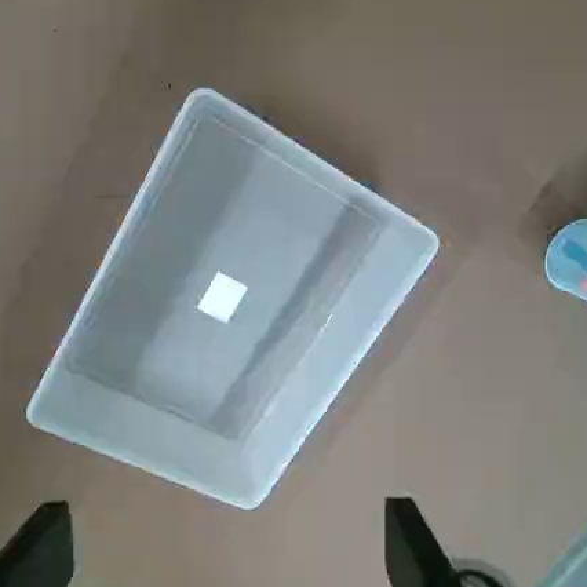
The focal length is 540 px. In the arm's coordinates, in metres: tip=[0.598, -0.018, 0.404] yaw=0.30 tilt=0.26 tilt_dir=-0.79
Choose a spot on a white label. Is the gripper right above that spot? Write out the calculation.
White label: at (222, 295)
Spot straight below the gripper: (204, 233)
Gap right in the picture ≈ 0.016 m
Gap up in the picture ≈ -0.066 m
Picture right, in the arm's axes = (cos(yaw), sin(yaw)) = (cos(0.30), sin(0.30)) = (0.955, 0.296)
Picture up, in the arm's axes = (-sin(yaw), cos(yaw)) = (-0.296, 0.955)
Move = gap right × picture right + gap up × picture up = 0.016 × (0.955, 0.296) + (-0.066) × (-0.296, 0.955) = (0.035, -0.058) m
Target = tip + move = (0.598, -0.018) + (0.035, -0.058) = (0.633, -0.076) m
Length of the move = √(0.035² + (-0.058)²) = 0.068 m
Lined up (within 0.02 m)? 0.068 ≥ 0.02, so no
